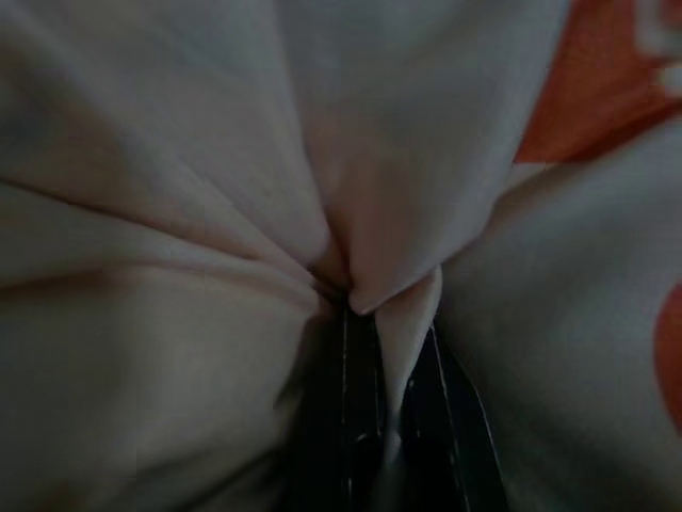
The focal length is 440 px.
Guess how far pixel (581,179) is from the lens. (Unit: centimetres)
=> It's roughly 7.5 cm from the lens.
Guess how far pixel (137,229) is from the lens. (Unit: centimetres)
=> It's roughly 6.8 cm from the lens.
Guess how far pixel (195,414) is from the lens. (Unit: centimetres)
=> It's roughly 6.7 cm from the lens.
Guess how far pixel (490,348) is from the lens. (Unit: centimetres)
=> It's roughly 7.5 cm from the lens.
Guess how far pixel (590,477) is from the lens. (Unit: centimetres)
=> It's roughly 6.7 cm from the lens.
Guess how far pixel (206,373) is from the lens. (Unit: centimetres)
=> It's roughly 7.0 cm from the lens.
